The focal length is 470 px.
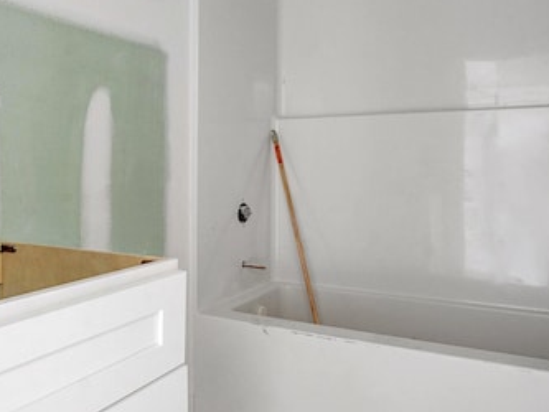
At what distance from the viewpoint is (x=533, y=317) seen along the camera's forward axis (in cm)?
194

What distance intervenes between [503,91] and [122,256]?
70.9 inches

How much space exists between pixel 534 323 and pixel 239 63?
1.64 m

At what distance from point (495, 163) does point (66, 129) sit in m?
1.69

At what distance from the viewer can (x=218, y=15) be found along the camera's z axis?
192cm

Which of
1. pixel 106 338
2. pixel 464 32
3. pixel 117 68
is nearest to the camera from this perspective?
pixel 106 338

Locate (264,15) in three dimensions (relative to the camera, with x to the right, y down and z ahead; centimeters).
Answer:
(-5, -96, 228)

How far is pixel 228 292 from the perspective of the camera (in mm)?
2066

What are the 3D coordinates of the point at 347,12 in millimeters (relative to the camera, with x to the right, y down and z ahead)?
(355, -966, 2276)

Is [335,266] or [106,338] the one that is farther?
[335,266]

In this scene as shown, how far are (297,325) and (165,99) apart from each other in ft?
3.06

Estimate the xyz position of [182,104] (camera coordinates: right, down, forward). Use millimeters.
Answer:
(-358, -392, 1759)

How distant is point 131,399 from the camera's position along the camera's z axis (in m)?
0.76

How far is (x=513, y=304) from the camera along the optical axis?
2.03m

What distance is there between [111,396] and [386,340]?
1.03 m

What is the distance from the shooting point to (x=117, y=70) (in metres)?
1.46

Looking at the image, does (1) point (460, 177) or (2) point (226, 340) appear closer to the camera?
(2) point (226, 340)

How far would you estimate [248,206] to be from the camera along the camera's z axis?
2208mm

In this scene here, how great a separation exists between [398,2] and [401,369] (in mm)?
1625

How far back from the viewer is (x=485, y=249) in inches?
81.3

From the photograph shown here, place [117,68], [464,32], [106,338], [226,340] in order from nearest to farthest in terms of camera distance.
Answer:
[106,338] → [117,68] → [226,340] → [464,32]

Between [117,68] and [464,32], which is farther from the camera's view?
[464,32]

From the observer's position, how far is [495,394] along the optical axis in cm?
140
